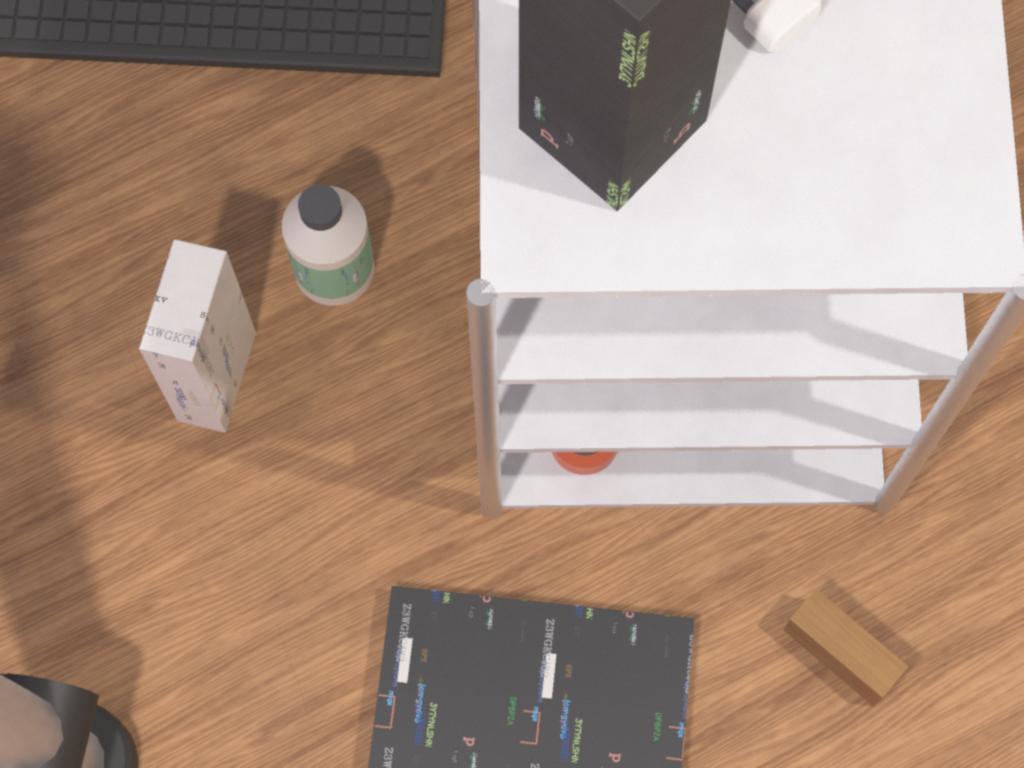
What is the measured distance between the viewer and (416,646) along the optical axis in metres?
1.476

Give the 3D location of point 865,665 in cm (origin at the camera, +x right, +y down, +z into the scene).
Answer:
(24.4, 19.4, 145.1)

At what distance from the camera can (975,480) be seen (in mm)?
1532

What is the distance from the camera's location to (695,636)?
1.498 meters

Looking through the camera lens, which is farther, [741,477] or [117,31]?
[117,31]

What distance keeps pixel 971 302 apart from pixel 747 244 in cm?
52.1

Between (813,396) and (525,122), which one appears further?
(813,396)

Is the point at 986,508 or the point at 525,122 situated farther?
the point at 986,508

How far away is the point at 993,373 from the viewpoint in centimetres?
155.7

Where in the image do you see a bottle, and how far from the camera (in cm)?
[328,244], 148.3 cm

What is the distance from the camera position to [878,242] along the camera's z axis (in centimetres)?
110.3

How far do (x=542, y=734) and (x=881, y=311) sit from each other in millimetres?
406

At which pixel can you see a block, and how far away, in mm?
(845, 647), 1455 mm

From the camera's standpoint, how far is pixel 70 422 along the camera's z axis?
1.547 m

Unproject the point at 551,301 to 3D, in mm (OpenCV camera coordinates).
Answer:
(23, -49, 1251)

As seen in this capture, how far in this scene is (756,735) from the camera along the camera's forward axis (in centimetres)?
147.6

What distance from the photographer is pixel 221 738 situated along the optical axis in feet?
4.844

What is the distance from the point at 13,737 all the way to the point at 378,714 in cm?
29.8

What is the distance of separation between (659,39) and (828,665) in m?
0.662
